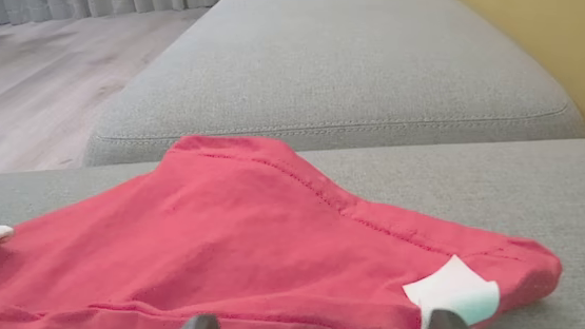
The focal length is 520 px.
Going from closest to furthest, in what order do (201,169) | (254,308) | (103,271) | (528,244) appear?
1. (254,308)
2. (528,244)
3. (103,271)
4. (201,169)

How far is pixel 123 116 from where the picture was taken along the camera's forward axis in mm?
590

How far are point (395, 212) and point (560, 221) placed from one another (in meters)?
0.08

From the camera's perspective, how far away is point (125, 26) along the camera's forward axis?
126.18 inches

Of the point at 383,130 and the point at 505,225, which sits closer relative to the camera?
the point at 505,225

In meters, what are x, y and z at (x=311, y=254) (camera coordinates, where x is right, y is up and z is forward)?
(0.008, -0.038, 0.219)

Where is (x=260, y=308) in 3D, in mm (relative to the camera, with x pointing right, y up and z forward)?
(-10, -46, 163)

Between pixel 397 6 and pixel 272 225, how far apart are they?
0.74 meters

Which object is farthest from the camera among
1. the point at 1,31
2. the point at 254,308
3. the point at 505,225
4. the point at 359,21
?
the point at 1,31

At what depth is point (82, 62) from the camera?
2452 mm

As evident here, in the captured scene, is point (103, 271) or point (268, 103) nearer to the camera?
point (103, 271)

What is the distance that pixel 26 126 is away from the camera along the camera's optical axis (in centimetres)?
171.7

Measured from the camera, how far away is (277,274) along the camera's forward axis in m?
0.21

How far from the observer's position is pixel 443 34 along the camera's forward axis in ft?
2.39

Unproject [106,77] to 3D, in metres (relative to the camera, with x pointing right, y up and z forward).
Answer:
(-0.719, 0.324, 2.180)

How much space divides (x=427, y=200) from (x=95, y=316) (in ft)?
0.58

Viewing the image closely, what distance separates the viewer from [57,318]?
172mm

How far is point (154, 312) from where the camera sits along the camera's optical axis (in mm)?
177

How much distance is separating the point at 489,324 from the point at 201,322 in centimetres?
12.8

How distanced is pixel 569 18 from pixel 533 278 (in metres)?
0.57

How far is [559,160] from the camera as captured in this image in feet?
1.08

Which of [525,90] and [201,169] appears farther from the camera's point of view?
[525,90]

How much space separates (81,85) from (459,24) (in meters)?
1.66
